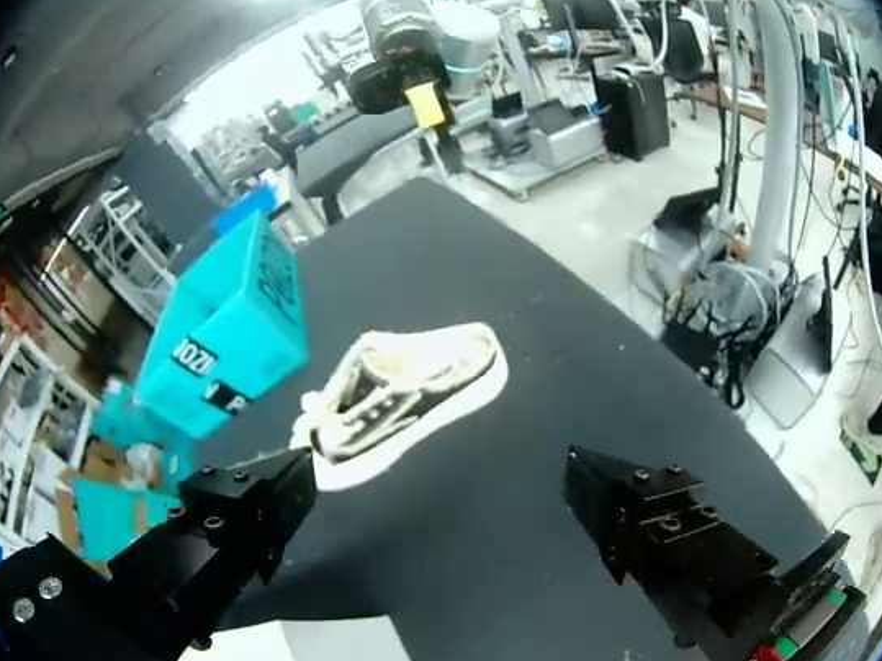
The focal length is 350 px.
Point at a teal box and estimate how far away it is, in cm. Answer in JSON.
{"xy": [229, 339], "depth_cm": 42.6}
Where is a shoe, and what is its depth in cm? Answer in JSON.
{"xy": [398, 388], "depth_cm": 29.2}
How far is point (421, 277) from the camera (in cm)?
53.1
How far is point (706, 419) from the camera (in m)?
0.245
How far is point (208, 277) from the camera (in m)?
0.714
